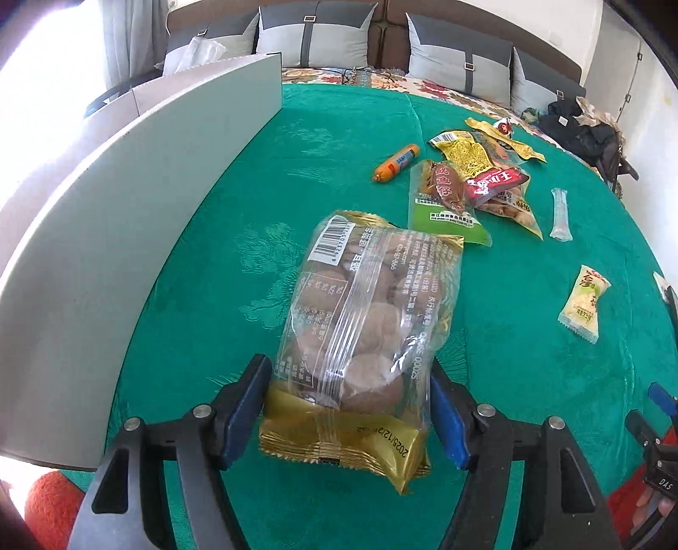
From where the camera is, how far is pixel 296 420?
8.8cm

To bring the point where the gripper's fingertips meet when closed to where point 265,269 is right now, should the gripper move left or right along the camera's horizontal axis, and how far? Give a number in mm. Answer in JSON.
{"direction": "left", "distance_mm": 49}

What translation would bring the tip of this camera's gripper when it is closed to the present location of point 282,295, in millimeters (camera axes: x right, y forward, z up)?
(-36, 25, 32)

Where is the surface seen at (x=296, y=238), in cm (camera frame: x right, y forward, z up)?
(-3.2, 18.1, 3.7)

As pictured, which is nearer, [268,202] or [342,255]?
[342,255]

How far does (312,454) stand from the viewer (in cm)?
9.1

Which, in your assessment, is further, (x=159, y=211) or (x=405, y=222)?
(x=405, y=222)

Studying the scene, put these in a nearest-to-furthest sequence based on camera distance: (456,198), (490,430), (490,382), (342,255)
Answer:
1. (490,430)
2. (342,255)
3. (490,382)
4. (456,198)

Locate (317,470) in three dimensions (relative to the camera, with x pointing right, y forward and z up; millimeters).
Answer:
(-12, 104, -87)

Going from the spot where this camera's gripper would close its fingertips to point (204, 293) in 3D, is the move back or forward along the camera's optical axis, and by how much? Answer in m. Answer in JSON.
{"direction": "forward", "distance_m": 0.022}

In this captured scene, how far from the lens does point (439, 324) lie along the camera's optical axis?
0.307ft

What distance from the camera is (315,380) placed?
87 mm

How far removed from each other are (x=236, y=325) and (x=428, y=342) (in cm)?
10.7

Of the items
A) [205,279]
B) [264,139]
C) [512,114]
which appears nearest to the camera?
[205,279]

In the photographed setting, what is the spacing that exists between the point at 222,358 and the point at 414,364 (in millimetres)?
103

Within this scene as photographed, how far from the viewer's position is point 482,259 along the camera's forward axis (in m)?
0.183

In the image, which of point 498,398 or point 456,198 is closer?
point 498,398

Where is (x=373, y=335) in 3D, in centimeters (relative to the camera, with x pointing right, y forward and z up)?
(1.1, 9.1, -1.6)

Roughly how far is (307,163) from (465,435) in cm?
25.5

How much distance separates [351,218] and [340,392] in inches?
3.28

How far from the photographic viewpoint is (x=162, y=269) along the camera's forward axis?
0.159 metres

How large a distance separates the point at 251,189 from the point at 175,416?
0.620 feet

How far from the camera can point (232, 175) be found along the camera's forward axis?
0.730ft

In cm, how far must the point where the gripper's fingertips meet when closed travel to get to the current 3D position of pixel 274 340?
3.9

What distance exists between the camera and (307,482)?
101 mm

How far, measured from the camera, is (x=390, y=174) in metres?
0.220

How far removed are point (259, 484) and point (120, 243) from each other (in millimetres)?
152
